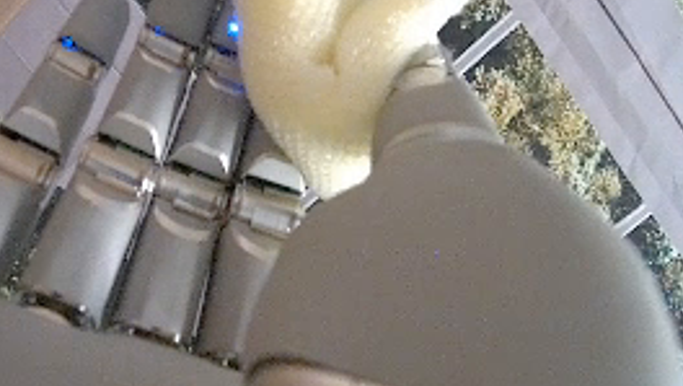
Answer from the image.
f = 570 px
Query: How far into the scene is the spot at pixel (681,278), counting from the camera? Reply in plain English.
Result: Somewhere near 58.1cm.
Query: Checking: how far is the spot at pixel (508,42) from the spot at pixel (554,86)? Reply in plain English.
Result: Roughly 5.3cm in a straight line.
Query: Work out how far the spot at pixel (53,14) is from the spot at pixel (642,58). Reply in plain English.
Result: About 49.2cm apart.
Query: what depth is the spot at pixel (671,84) at
Reply in plain English.
Result: Close to 54.1cm.
Query: Guess how far the spot at pixel (554,86) is from the lens. Reply in plain English.
Result: It's 52.7cm away.
Query: Could you estimate how far the spot at pixel (642,58) is from the camera? Reply in plain English.
Result: 53.2cm, roughly.
